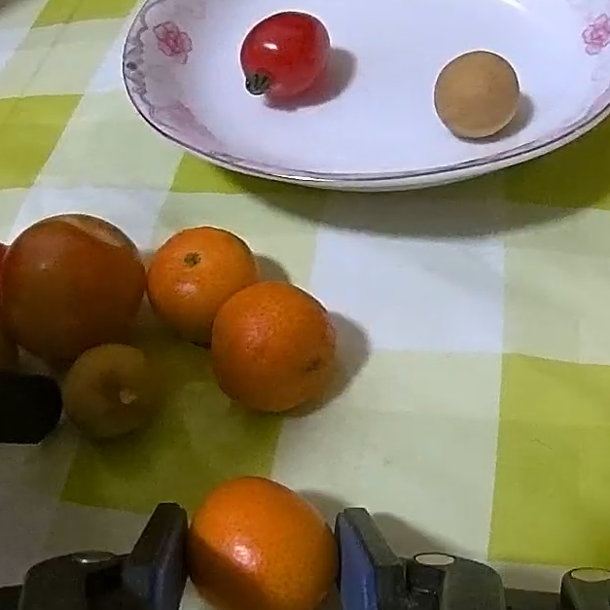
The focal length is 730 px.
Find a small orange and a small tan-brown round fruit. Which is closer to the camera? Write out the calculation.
Small orange: pixel (259, 547), depth ≈ 12.8 cm
Small tan-brown round fruit: pixel (475, 86), depth ≈ 20.8 cm
Compare the depths: 12.8 < 20.8
Closer: small orange
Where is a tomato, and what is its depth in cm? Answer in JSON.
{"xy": [286, 51], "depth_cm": 23.2}
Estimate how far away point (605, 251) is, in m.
0.199
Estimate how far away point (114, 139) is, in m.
0.267
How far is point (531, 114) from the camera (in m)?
0.220
